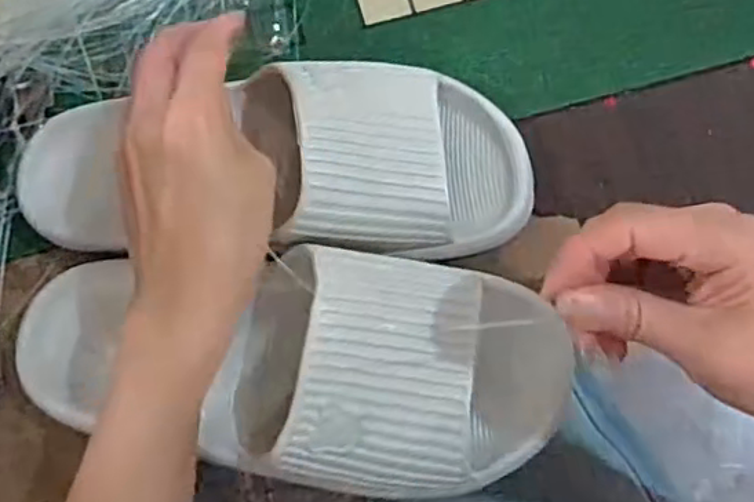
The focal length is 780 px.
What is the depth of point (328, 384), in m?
0.320
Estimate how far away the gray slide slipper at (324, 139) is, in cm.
38.8
